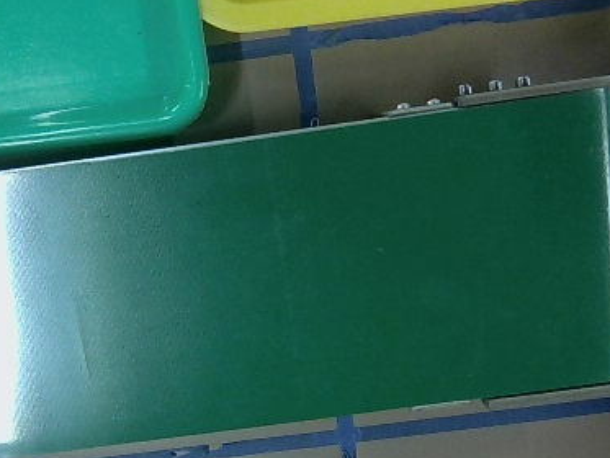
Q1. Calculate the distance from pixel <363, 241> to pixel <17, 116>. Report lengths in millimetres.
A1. 210

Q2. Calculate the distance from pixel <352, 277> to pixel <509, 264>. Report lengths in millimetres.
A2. 78

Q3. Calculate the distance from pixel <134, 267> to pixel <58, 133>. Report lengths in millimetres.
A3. 90

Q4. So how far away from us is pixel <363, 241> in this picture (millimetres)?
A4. 379

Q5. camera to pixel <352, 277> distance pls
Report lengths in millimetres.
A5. 381

